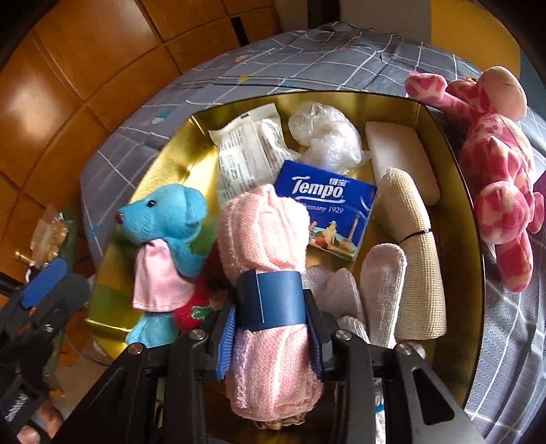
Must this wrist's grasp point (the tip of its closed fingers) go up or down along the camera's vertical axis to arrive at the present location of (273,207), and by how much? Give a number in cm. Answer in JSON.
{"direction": "up", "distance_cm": 5.3}

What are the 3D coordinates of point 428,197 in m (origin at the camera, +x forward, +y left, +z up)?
(0.131, -0.129, 0.033)

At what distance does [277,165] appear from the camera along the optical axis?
6.52 inches

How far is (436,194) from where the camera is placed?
0.127 m

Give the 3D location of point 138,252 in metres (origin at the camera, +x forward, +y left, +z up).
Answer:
(0.150, 0.108, -0.012)

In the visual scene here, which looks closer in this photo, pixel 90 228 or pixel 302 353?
pixel 302 353

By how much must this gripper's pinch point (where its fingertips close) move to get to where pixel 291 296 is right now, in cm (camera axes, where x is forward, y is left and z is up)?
(-3.4, -1.0, 0.9)

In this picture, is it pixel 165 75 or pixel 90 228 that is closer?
pixel 90 228

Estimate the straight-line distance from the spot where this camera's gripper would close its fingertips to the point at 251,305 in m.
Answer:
0.037

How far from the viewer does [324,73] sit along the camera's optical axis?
282 mm

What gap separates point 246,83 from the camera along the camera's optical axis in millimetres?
331

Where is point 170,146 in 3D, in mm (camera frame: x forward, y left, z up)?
(208, 114, 108)

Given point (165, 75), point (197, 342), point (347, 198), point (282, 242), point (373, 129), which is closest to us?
point (197, 342)

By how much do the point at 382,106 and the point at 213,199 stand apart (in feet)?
0.663

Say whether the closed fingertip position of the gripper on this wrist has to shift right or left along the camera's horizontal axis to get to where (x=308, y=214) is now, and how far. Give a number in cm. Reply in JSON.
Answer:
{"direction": "right", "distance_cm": 2.5}

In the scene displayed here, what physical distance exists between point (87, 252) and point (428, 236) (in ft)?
1.379

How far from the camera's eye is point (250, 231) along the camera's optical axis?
10.7cm

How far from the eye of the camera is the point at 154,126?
14.26 inches

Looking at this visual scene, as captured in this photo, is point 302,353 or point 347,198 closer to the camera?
point 302,353

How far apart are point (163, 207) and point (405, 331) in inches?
7.14

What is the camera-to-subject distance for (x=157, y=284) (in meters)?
0.138

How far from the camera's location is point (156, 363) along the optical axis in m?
0.063

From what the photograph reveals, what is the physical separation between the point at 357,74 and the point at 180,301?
0.419 meters

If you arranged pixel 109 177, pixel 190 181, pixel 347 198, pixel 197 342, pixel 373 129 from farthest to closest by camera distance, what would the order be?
1. pixel 109 177
2. pixel 190 181
3. pixel 373 129
4. pixel 347 198
5. pixel 197 342

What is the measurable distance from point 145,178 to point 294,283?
187mm

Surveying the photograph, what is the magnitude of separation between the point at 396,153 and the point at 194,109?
0.362 meters

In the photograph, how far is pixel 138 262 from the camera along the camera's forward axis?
147 millimetres
